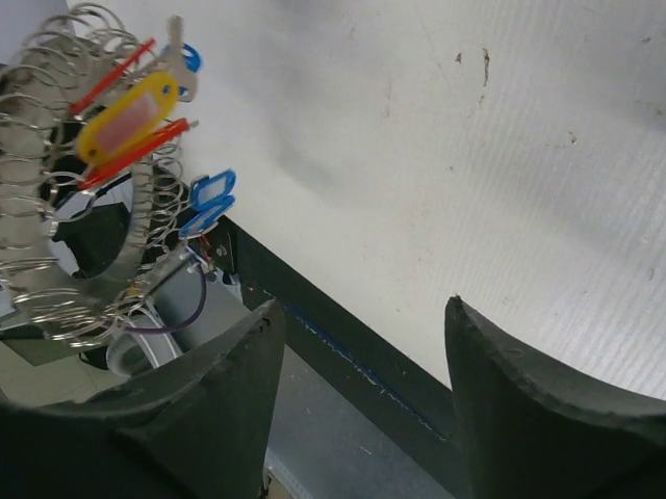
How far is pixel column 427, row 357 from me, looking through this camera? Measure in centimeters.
Roughly 34.4 centimeters from the viewpoint.

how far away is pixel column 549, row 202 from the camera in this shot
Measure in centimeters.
About 22.1 centimeters from the camera.

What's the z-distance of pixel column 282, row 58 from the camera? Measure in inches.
Pixel column 282, row 58 sits about 13.0 inches away.

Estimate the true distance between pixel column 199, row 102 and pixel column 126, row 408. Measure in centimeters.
Around 43.1 centimeters, point to point.

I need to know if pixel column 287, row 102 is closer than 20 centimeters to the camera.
No.

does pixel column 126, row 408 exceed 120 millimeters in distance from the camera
No.

